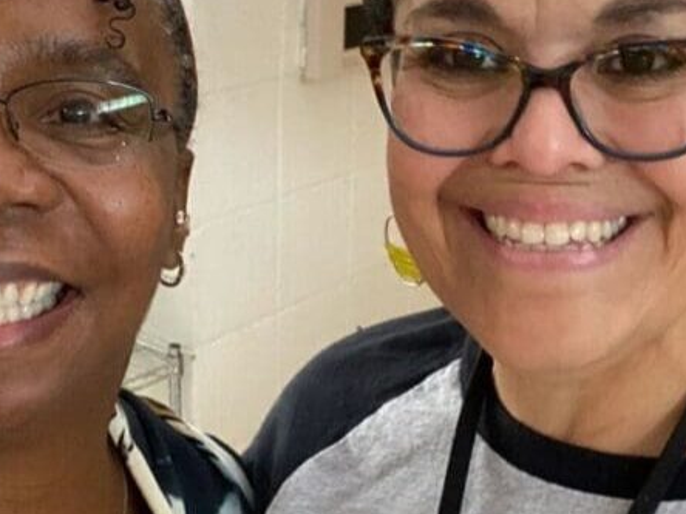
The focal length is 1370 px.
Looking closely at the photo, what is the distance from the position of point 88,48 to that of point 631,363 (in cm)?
49

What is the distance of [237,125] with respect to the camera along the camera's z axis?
2647mm

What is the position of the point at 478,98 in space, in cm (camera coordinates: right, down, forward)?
(10, -12, 104)

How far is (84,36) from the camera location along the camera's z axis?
1.07 metres

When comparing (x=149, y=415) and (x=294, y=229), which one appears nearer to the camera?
(x=149, y=415)

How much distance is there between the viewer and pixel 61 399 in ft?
3.64

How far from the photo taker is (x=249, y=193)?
8.92ft

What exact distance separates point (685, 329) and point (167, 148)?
45cm

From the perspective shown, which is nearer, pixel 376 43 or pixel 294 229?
pixel 376 43

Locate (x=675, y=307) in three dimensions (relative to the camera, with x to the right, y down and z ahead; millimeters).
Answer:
(261, 40, 1062)

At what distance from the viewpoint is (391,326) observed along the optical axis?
1.44 meters

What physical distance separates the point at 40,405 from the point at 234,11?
1568 millimetres

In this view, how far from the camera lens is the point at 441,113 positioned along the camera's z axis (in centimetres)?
105

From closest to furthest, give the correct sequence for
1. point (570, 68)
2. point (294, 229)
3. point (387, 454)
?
point (570, 68)
point (387, 454)
point (294, 229)

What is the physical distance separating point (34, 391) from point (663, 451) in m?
0.49

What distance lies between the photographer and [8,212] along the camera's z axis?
1.05 m

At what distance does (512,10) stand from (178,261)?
40cm

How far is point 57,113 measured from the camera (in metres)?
1.06

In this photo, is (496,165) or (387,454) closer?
(496,165)

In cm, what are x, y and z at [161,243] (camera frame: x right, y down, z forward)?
(-15, -1, 114)

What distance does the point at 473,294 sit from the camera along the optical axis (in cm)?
109

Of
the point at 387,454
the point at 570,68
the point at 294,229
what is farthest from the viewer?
the point at 294,229

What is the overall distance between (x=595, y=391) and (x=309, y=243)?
1.83 meters
